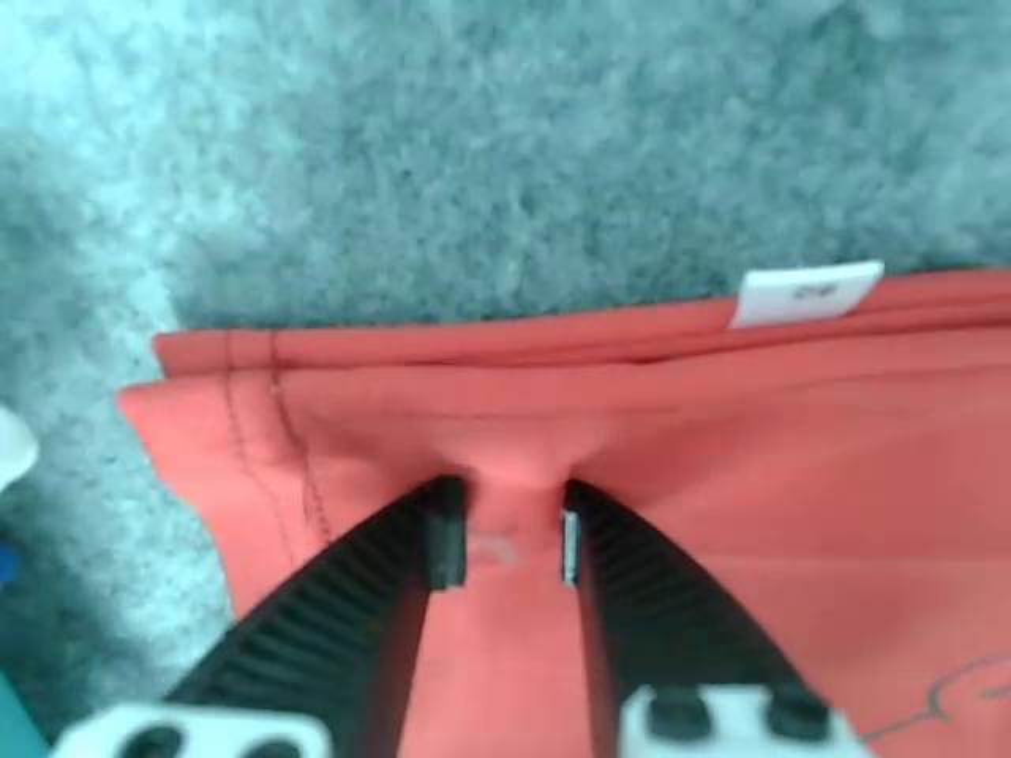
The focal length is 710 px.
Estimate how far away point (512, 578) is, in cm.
13.5
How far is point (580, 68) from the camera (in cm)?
10.2
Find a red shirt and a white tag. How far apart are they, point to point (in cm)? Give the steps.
Red shirt: at (759, 442), depth ≈ 11.9 cm
White tag: at (809, 292), depth ≈ 10.8 cm
Difference in the image plane ≈ 2.4 cm
Depth difference = 11.9 - 10.8 = 1.1 cm
Straight-line distance = √(difference in the image plane² + depth difference²) = √(2.4² + 1.1²) = 2.6 cm
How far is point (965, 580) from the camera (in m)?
0.129
